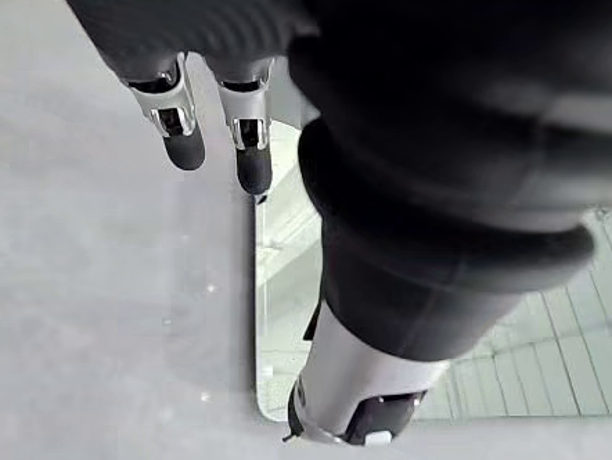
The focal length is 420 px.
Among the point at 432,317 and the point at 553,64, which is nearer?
the point at 553,64

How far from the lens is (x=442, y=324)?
65mm

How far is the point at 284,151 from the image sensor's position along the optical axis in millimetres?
296

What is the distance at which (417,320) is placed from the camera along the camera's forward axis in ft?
0.213

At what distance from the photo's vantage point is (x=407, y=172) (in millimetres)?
53

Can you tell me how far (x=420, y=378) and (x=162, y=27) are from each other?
0.080 metres

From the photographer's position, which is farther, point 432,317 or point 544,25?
point 432,317

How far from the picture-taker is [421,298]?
0.061 metres

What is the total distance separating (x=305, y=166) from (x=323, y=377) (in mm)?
43

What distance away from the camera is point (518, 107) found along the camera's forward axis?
0.047 metres

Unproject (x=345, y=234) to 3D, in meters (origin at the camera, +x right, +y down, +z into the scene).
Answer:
(0.006, 0.001, 0.061)

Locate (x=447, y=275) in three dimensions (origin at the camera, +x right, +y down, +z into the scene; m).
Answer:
(0.019, 0.006, 0.056)

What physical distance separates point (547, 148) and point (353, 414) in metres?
0.062

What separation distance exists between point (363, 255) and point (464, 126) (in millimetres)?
22

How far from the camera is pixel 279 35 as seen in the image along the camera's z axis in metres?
0.071

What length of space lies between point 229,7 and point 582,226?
0.213 feet

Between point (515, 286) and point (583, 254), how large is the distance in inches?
0.50

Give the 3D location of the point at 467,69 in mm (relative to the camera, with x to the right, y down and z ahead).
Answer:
(18, -18, 47)

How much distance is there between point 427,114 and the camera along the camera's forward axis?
0.161 feet

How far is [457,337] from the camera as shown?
68mm
